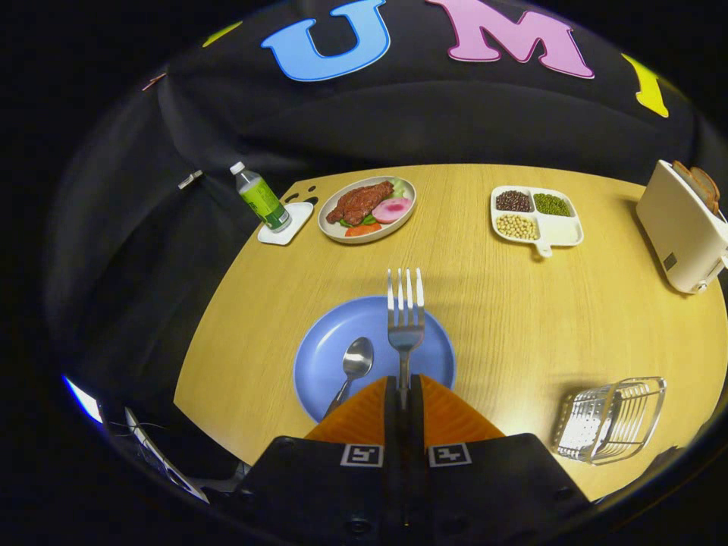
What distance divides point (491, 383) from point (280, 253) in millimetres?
468

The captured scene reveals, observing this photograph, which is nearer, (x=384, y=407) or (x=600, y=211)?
(x=384, y=407)

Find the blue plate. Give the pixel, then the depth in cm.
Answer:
[317, 356], 30.9 cm

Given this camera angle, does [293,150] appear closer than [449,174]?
No

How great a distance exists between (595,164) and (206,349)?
3.517ft

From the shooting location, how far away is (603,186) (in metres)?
0.321

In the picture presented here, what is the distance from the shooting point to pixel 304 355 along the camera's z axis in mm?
306

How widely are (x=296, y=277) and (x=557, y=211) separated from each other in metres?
0.484

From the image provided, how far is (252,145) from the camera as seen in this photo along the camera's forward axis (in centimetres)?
66.4

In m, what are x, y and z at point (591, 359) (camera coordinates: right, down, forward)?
(0.252, 0.113, 0.174)

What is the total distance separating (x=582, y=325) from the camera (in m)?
0.205

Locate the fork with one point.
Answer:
[406,318]

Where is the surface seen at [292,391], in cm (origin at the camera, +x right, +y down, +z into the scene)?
(-10.7, 18.5, 30.0)

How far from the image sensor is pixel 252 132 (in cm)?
61.2

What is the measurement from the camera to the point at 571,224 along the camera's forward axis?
0.294m

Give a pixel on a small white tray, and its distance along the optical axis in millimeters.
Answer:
[297,221], 562 millimeters

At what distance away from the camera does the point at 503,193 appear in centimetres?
39.1

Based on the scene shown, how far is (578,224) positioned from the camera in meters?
0.284

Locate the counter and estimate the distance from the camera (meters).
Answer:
[522, 318], 0.250 meters

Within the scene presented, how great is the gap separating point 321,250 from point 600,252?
488 mm

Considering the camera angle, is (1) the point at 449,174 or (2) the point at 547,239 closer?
(2) the point at 547,239
